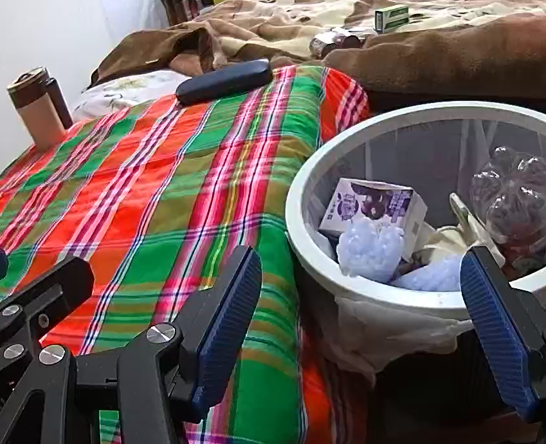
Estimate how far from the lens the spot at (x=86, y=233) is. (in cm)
34.7
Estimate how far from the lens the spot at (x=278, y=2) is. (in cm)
152.4
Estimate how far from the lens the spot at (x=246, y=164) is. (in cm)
35.1
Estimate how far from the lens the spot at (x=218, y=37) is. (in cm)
108.0
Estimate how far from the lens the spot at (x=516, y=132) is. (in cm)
29.4
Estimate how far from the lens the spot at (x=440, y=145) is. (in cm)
34.6
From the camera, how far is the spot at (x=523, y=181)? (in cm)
20.9
